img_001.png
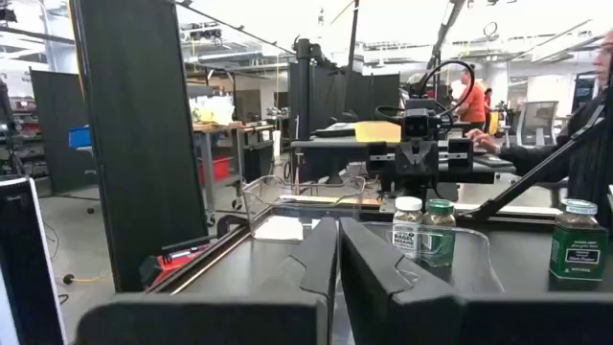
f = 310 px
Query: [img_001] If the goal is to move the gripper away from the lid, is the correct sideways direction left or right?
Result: left
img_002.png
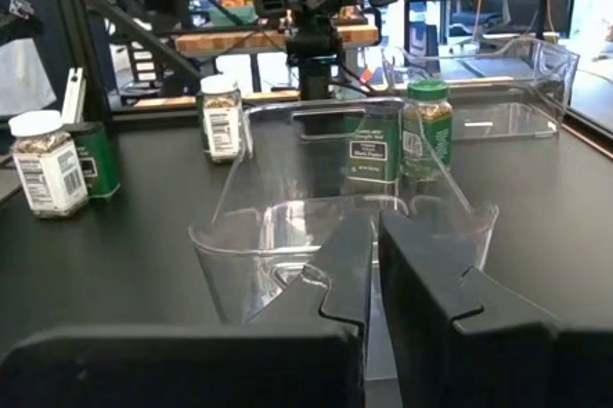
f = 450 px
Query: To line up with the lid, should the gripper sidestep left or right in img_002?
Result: left
